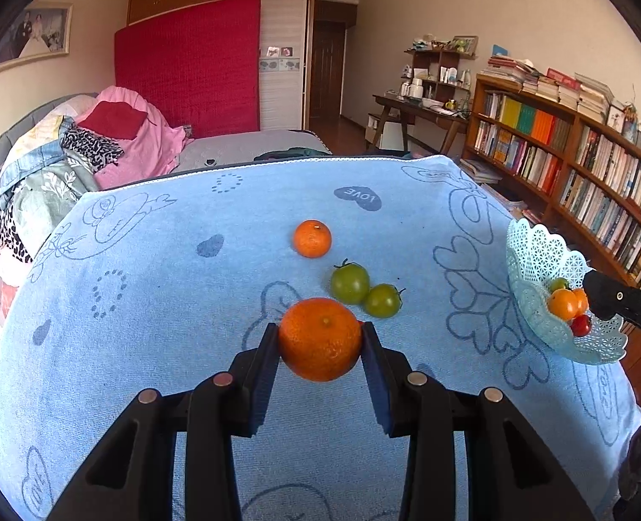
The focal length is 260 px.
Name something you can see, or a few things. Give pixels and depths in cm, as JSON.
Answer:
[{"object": "basket", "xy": [534, 255], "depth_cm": 26.4}, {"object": "blue towel", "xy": [154, 301], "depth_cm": 20.9}, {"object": "orange mandarin", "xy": [321, 339], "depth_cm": 10.4}]

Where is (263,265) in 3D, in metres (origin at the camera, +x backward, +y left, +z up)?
(-0.258, 0.057, -0.005)

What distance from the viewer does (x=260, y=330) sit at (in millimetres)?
204

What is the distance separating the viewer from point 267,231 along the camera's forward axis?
0.299 meters

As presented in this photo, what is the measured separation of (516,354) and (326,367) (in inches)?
8.16

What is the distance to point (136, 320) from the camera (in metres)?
0.190

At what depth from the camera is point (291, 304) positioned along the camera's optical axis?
0.227m

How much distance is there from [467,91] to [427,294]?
2.265 m

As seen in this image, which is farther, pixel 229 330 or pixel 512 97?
pixel 512 97

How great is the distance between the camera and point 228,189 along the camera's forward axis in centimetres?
37.7

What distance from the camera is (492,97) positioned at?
123.1 centimetres

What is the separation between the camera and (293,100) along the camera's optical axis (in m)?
2.867

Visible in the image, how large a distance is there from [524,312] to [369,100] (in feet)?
13.671

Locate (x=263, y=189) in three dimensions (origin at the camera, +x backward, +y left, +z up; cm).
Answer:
(-37.9, 8.7, 10.8)

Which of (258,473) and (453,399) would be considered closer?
(453,399)

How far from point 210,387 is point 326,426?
11.5cm

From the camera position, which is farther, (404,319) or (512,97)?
(512,97)

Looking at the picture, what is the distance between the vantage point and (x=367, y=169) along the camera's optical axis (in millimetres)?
458
